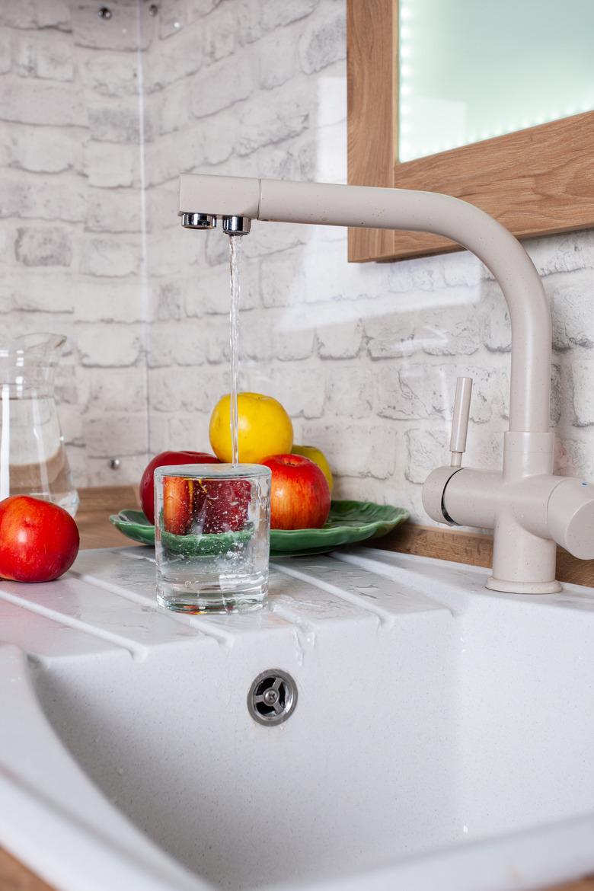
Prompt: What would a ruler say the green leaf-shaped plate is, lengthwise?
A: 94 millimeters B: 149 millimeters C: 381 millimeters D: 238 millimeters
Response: D

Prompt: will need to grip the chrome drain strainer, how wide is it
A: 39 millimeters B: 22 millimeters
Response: A

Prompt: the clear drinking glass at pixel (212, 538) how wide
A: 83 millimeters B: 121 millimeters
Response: A

